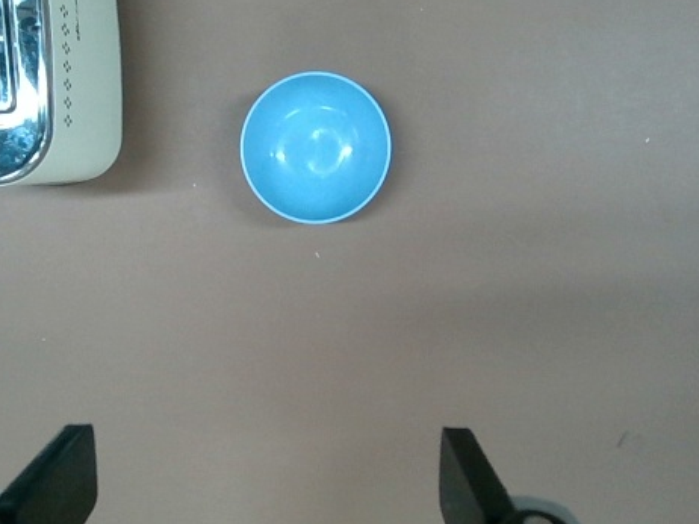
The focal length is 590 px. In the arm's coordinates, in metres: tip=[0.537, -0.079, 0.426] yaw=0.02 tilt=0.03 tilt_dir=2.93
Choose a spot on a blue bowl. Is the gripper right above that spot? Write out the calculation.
Blue bowl: at (315, 147)
Going straight down, the gripper lands at: (305, 267)
Gap right in the picture ≈ 0.012 m
Gap up in the picture ≈ 0.118 m
Picture right, in the arm's axes = (cos(yaw), sin(yaw)) = (cos(0.02), sin(0.02)) = (1.000, 0.020)
Picture up, in the arm's axes = (-sin(yaw), cos(yaw)) = (-0.020, 1.000)
Move = gap right × picture right + gap up × picture up = 0.012 × (1.000, 0.020) + 0.118 × (-0.020, 1.000) = (0.010, 0.118) m
New position = tip + move = (0.537, -0.079) + (0.010, 0.118) = (0.547, 0.039) m
Length of the move = √(0.010² + 0.118²) = 0.118 m
Lined up (within 0.02 m)? 0.118 ≥ 0.02, so no
